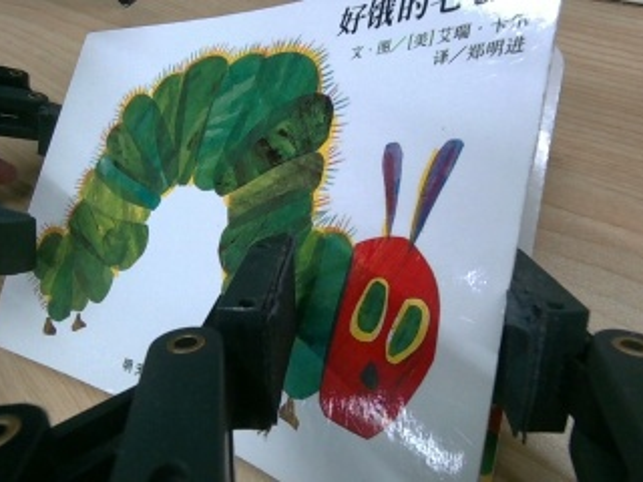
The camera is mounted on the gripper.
point (559, 205) farther than point (406, 153) by: 0.045 meters
viewer distance to point (300, 308): 0.096 meters
point (211, 129) vs point (507, 404) nearer camera: point (507, 404)
d(point (300, 308), point (559, 205)): 0.091 meters
point (191, 350) camera distance: 0.062 meters
range point (211, 129) to point (457, 418): 0.104 meters
point (457, 418) camera distance: 0.075 meters
